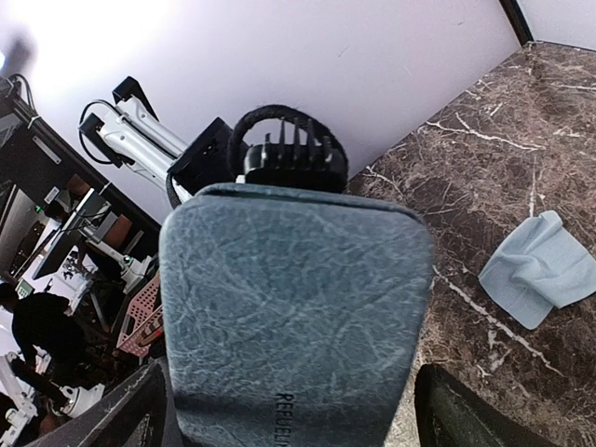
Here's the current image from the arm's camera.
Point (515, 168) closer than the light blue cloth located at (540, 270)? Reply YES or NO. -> NO
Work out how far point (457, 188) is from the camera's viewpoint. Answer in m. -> 0.428
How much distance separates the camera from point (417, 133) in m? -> 0.601
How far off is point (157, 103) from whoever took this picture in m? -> 0.603
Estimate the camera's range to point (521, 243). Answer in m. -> 0.286
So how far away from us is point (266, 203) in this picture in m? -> 0.063
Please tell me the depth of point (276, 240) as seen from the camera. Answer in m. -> 0.064
